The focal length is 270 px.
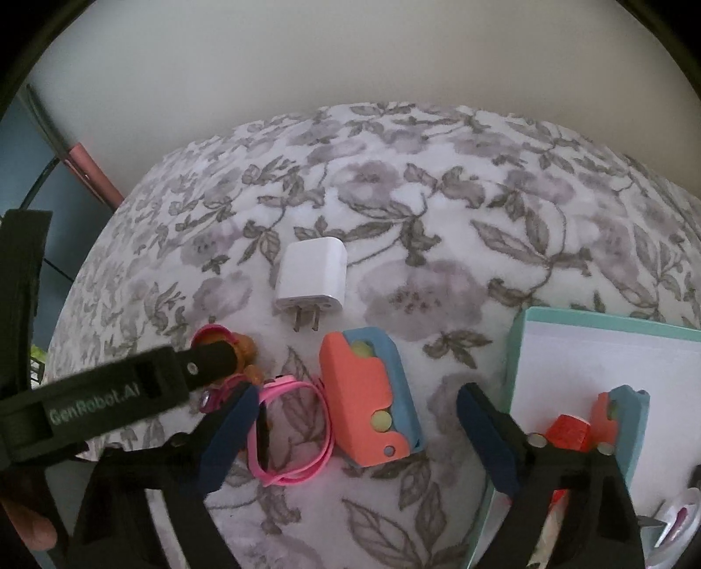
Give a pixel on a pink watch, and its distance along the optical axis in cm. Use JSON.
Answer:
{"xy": [287, 431], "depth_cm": 14.3}

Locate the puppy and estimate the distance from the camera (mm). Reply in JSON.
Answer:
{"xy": [243, 350], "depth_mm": 159}

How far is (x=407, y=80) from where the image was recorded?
27.7cm

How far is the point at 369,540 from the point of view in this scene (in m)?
0.10

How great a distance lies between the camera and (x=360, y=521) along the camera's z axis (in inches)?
4.39

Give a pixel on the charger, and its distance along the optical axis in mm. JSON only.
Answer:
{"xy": [313, 280], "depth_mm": 153}

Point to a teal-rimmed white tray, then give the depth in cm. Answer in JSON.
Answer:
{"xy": [570, 350], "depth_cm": 11.7}

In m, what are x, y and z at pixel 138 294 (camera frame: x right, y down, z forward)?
(-0.258, -0.017, 0.245)

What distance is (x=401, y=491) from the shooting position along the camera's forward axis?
0.12 m

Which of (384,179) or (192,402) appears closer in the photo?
(192,402)

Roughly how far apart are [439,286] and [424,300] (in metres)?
0.01

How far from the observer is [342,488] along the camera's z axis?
4.82 inches

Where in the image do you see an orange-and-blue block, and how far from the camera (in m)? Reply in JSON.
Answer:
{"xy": [373, 394], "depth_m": 0.121}

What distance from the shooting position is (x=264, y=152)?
30.2 centimetres

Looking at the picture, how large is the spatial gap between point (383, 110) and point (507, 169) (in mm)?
192

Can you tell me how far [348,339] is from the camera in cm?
13.4

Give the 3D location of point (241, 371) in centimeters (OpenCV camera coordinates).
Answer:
(-6.9, 3.8, 14.9)

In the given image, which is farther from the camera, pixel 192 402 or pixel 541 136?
pixel 541 136

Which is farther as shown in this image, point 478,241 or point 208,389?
point 478,241

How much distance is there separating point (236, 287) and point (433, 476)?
19.2cm

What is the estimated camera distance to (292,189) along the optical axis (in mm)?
241

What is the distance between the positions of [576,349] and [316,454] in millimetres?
161
